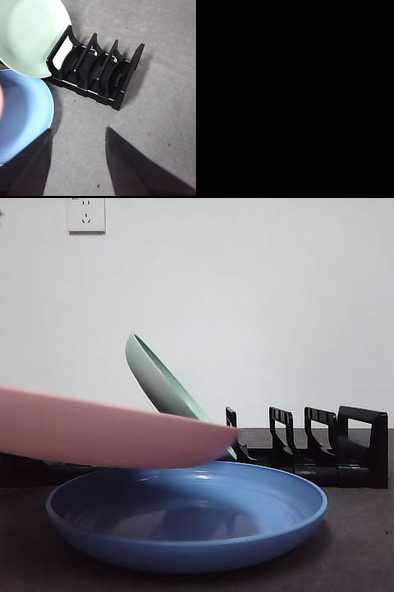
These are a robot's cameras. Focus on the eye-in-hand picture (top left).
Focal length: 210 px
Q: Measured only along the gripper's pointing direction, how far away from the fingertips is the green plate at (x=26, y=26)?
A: 0.353 m
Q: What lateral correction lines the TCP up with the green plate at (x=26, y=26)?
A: 0.110 m left
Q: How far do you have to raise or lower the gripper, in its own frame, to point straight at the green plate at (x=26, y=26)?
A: 0.028 m up
